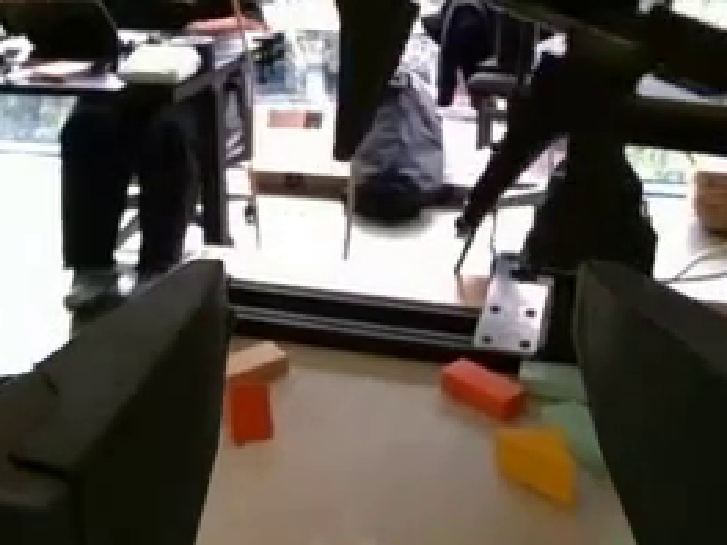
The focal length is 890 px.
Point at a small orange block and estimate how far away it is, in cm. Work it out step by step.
Pixel: (475, 386)
Edges: (445, 372), (523, 407)
Apparent span = √((523 - 445)² + (407 - 372)²) = 85 px
Real span ≈ 6.3 cm
Distance = focal length × real span / apparent span = 890 × 6.3 / 85 = 66.0 cm
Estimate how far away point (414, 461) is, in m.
0.61
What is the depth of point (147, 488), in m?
0.07
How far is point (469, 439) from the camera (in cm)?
63.1
